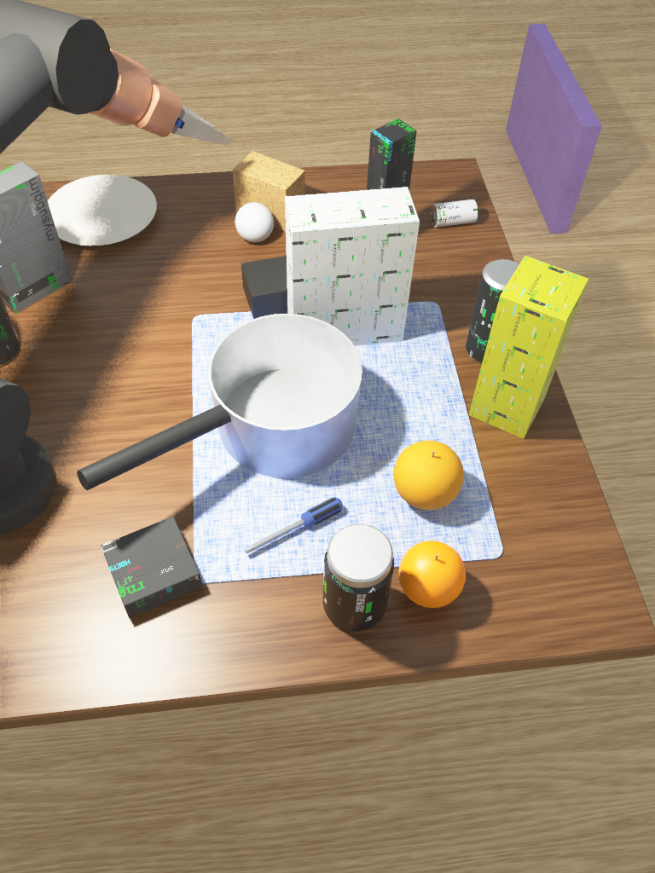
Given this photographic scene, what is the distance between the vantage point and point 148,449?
0.806 meters

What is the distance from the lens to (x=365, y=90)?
259.1cm

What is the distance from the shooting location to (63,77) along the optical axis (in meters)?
0.790

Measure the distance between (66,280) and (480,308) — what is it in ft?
1.825

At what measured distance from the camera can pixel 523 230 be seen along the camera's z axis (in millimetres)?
2198

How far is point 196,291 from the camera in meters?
1.101

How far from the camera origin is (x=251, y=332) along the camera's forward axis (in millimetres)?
947

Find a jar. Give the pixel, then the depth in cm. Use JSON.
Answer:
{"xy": [357, 577], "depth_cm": 72.9}

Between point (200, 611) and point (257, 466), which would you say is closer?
point (200, 611)

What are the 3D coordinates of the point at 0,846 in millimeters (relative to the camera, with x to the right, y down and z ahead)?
(-517, 649, 1278)

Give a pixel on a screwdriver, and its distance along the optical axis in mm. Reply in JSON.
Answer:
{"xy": [305, 520], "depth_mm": 872}

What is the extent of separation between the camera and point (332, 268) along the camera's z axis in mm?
933

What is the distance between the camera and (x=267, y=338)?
38.08 inches

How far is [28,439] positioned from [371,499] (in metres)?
0.390

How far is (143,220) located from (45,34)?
0.399m

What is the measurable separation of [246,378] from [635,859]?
99.2 cm

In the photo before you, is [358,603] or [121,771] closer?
[358,603]

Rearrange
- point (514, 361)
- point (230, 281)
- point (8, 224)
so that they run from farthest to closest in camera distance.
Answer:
point (230, 281) → point (8, 224) → point (514, 361)

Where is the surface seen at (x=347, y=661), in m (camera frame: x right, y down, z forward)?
(0.020, 0.222, 0.797)
